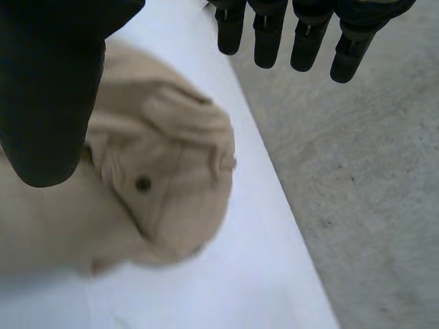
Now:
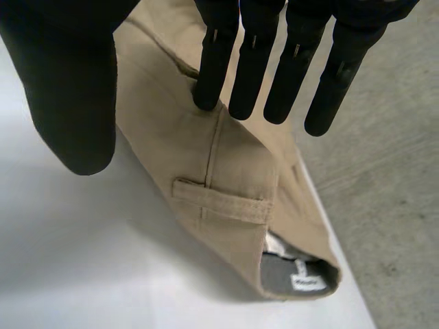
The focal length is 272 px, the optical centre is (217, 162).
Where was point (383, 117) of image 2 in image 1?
[325, 89]
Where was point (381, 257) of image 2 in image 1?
[321, 213]
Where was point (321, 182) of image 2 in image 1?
[275, 151]
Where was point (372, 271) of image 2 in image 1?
[314, 225]
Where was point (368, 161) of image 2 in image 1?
[313, 131]
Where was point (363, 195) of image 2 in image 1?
[308, 161]
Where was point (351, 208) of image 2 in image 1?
[299, 174]
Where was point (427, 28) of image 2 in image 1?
hidden
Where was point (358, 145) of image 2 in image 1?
[304, 117]
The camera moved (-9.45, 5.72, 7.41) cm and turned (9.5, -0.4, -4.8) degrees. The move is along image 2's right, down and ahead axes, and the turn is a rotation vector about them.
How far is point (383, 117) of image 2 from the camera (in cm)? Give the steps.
In image 1: (325, 89)
Lens distortion: small
Without the rotation = (325, 89) rotated by (-9.5, 0.4, 4.8) degrees = (328, 145)
Parallax in x = 328 - 383 = -55 px
Pixels from centre = 328 - 217 = 111 px
Depth = (focal length * move right - pixels from centre * move ahead) / parallax = (272 * (-9.45) - 111 * 7.41) / (-55) = (-2570.4 - 822.51) / (-55) = -3392.91 / (-55) = 61.7 cm
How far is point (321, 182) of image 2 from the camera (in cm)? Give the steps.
In image 1: (275, 151)
Lens distortion: small
Without the rotation = (275, 151) rotated by (-9.5, 0.4, 4.8) degrees = (276, 201)
Parallax in x = 276 - 321 = -45 px
Pixels from centre = 276 - 217 = 59 px
Depth = (focal length * move right - pixels from centre * move ahead) / parallax = (272 * (-9.45) - 59 * 7.41) / (-45) = (-2570.4 - 437.19) / (-45) = -3007.59 / (-45) = 66.8 cm
